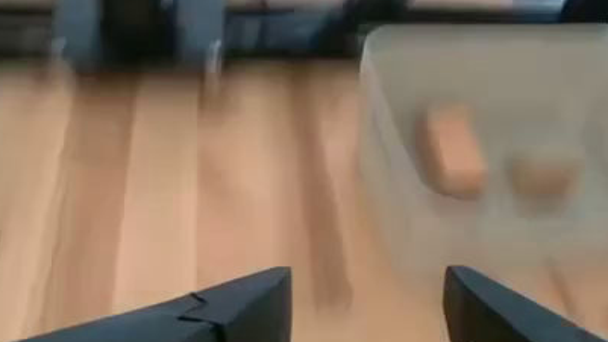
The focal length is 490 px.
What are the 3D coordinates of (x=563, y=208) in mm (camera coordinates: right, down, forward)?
(178, 25, 328)

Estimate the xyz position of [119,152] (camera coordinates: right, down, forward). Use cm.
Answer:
(-12.2, -1.2, 33.2)

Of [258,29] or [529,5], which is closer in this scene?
[258,29]

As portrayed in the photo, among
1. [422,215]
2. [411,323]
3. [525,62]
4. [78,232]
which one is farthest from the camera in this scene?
[525,62]

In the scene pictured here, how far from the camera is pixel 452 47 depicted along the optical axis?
31.5 cm

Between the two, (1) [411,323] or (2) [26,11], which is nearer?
(1) [411,323]

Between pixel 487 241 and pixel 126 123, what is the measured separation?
0.822 ft

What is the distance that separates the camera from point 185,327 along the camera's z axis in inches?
2.47

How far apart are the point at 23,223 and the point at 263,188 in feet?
0.468

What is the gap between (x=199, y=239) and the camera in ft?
0.960

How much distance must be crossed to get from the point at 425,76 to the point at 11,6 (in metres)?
0.327

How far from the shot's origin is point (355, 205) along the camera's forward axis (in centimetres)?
31.7

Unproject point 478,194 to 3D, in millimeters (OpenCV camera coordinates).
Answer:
(112, 15, 309)

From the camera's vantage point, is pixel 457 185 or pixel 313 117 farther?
pixel 313 117

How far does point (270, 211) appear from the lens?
310 millimetres

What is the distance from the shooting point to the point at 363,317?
0.267 metres

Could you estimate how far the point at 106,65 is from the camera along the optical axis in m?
0.372

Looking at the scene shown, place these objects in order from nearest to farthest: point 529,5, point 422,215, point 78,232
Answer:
point 422,215 < point 78,232 < point 529,5

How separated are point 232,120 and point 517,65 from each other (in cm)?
20.1

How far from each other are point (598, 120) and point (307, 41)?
22.6 cm

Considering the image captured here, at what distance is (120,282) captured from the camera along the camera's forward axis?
0.889 ft

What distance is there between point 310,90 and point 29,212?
211 mm

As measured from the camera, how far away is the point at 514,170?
34.1cm
